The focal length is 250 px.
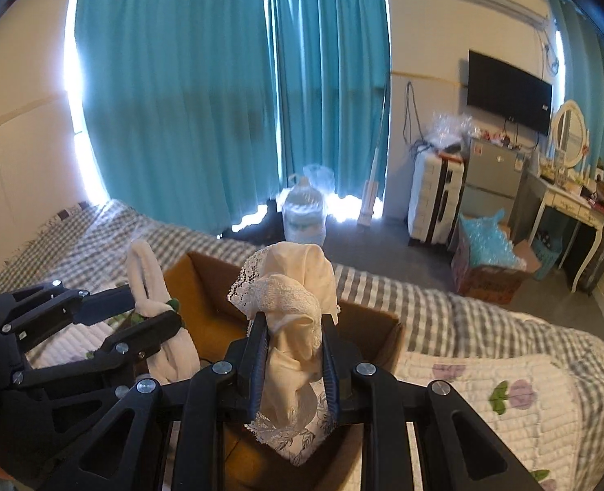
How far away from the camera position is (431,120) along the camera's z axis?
1475 mm

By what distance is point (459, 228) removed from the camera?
4.223 ft

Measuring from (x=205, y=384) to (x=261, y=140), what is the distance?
1956 millimetres

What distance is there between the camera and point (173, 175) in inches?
44.94

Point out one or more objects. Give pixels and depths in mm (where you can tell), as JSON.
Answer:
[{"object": "cream lace-edged garment", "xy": [294, 304]}, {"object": "grey checked blanket", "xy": [437, 304], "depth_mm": 322}, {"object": "floral quilt", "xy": [498, 389]}]

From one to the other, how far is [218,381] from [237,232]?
175.7 cm

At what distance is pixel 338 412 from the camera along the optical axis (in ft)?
0.206

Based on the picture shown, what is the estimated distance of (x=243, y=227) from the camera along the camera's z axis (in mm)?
1812

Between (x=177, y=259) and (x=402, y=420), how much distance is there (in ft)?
1.484

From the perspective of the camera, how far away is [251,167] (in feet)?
5.783

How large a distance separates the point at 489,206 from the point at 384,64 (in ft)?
4.130

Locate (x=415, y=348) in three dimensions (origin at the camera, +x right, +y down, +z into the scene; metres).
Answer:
(0.142, 0.126, 0.271)

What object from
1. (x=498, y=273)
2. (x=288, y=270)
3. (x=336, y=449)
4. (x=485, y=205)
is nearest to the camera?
(x=288, y=270)

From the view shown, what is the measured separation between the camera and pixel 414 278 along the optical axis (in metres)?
1.405

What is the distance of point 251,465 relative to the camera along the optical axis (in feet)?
0.550

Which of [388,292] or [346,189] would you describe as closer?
[388,292]

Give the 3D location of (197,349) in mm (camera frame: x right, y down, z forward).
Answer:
(-127, 127, 270)

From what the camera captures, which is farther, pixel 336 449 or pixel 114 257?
pixel 114 257
